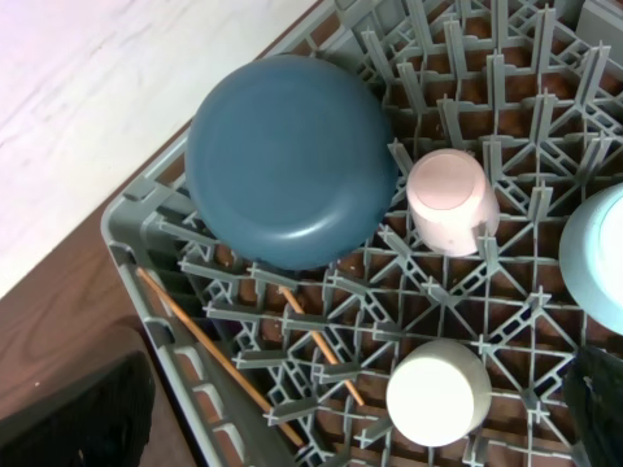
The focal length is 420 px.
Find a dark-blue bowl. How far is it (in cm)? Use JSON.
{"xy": [287, 155], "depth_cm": 35.2}
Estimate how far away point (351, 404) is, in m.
0.376
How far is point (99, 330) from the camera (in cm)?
51.6
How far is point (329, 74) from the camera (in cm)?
35.3
